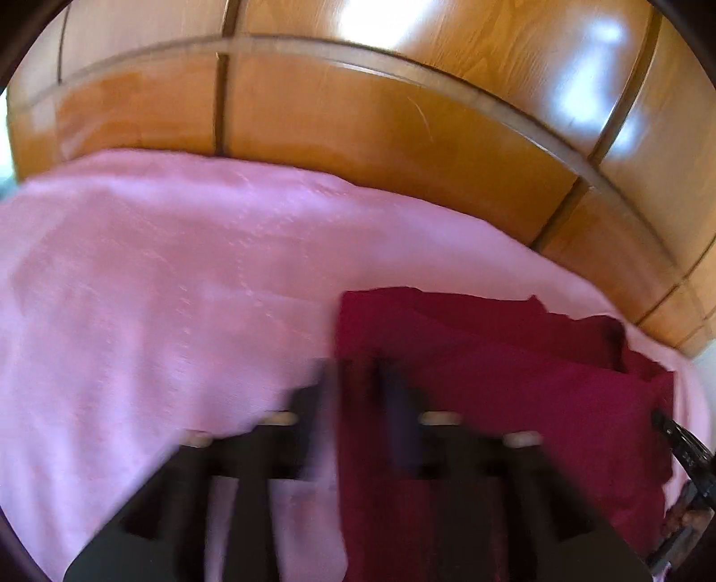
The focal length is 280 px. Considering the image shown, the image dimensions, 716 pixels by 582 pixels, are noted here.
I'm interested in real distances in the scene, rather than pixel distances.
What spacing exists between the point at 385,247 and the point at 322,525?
0.190 metres

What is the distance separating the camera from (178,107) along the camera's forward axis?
22.2 centimetres

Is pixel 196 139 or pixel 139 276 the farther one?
pixel 196 139

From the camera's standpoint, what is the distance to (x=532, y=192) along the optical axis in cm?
26.1

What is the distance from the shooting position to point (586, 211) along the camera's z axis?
9.99 inches

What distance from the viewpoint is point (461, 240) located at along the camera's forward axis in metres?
0.242

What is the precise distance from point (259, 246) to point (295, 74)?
19.1 centimetres

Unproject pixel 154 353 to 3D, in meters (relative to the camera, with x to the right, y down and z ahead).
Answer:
(-0.114, 0.032, 0.120)

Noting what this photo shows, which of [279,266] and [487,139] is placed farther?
[487,139]

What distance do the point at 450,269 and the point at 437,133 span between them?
146mm

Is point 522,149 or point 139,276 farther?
point 522,149

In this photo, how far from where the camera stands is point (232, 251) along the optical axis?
17.3 cm

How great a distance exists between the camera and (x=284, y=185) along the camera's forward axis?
0.227 m

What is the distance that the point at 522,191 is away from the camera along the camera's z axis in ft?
0.864

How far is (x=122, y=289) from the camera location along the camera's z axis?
0.133 metres

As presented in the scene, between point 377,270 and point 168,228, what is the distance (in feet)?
0.544

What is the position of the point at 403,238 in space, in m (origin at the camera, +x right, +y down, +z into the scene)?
(0.037, -0.049, 0.223)
